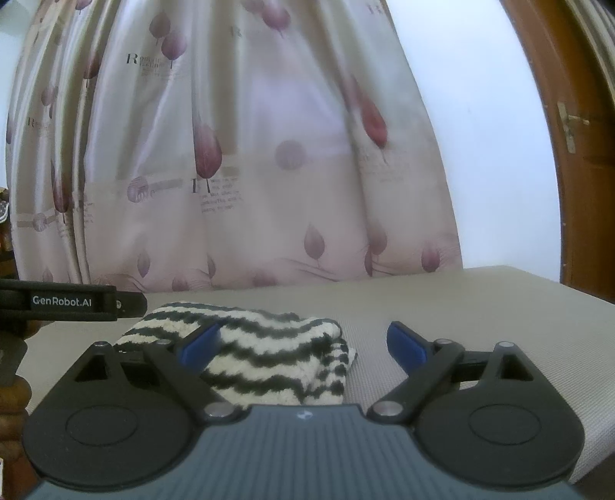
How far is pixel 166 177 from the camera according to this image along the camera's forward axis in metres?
0.757

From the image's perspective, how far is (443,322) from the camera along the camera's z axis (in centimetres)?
40.9

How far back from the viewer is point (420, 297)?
1.763ft

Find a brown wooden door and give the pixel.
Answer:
[569,135]

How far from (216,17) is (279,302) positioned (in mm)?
850

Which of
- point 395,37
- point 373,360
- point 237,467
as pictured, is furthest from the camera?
point 395,37

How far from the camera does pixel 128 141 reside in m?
0.724

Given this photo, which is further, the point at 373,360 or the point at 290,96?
the point at 290,96

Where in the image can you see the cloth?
(265, 354)

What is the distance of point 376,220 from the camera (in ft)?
2.235

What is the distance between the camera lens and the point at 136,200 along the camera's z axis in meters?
0.767

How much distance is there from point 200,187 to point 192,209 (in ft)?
0.312

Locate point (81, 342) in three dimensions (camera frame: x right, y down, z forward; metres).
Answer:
(-0.431, 0.170, 0.407)

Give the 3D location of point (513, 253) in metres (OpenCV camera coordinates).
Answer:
(0.610, -0.001, 0.670)

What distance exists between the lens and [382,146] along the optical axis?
637 millimetres

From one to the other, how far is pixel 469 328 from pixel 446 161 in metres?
0.476

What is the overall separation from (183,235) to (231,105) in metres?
0.388

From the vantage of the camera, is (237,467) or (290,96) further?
(290,96)

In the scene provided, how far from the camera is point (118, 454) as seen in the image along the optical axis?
36 millimetres
